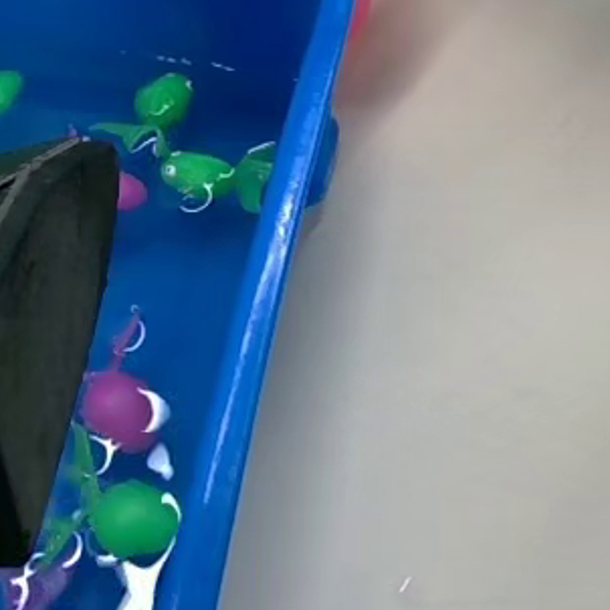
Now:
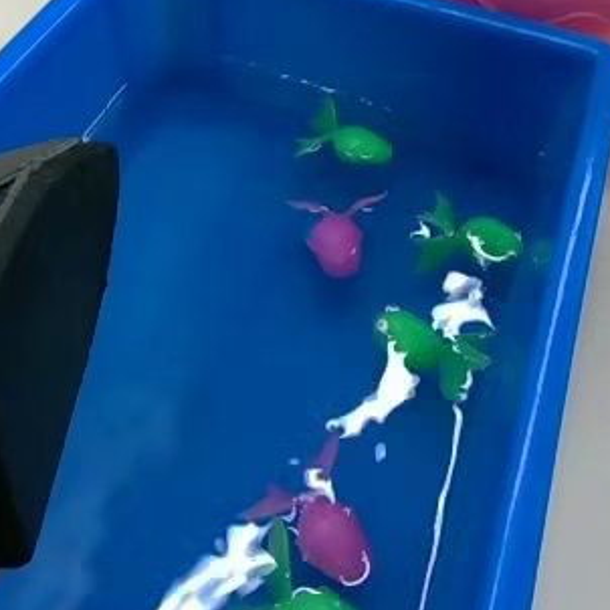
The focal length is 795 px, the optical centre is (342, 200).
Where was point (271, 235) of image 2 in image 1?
hidden
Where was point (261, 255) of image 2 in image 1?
hidden
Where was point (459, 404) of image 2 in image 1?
hidden
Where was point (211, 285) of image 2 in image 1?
out of view
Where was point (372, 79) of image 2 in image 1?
[109, 27]
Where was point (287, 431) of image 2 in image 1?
hidden
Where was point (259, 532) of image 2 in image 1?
hidden
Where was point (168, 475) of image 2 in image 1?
out of view
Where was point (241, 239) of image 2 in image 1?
out of view
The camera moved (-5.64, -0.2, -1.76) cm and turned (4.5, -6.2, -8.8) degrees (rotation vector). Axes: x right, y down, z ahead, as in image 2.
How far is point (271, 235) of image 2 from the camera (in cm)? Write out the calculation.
Match in image 1: hidden, so can't triangulate
Depth: about 29.7 cm
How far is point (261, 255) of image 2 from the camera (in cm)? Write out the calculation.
Match in image 1: hidden, so can't triangulate
Depth: about 29.0 cm
